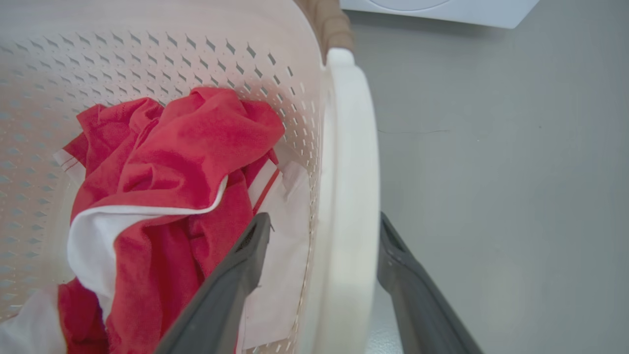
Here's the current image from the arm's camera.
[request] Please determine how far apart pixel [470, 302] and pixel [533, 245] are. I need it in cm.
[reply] 6.9
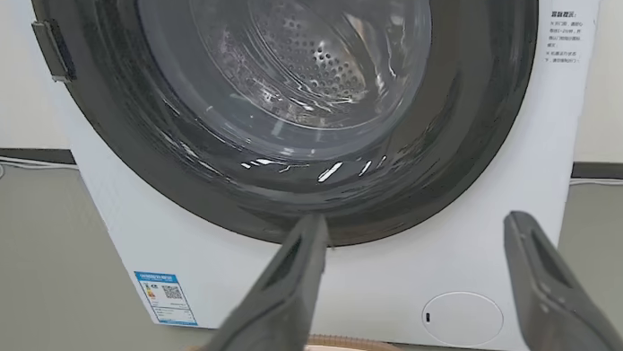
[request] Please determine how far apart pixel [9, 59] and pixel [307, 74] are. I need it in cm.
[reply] 114.1
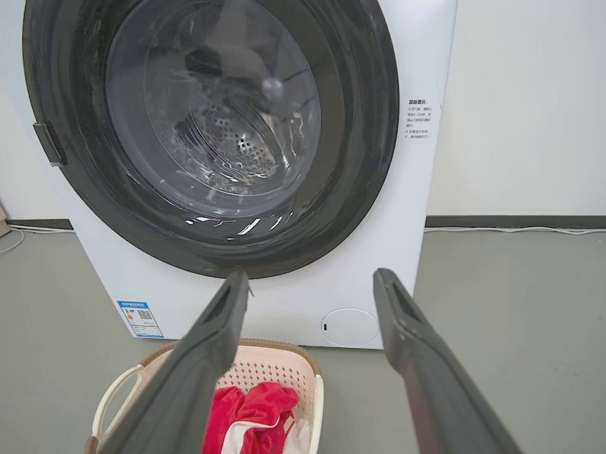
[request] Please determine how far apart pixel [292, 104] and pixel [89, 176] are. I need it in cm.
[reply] 33.6
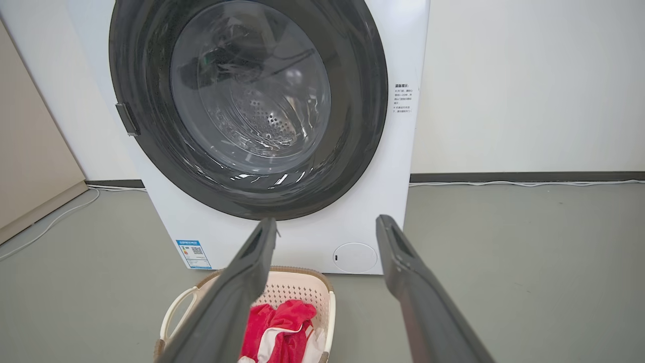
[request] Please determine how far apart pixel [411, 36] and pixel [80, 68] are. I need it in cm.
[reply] 134.8
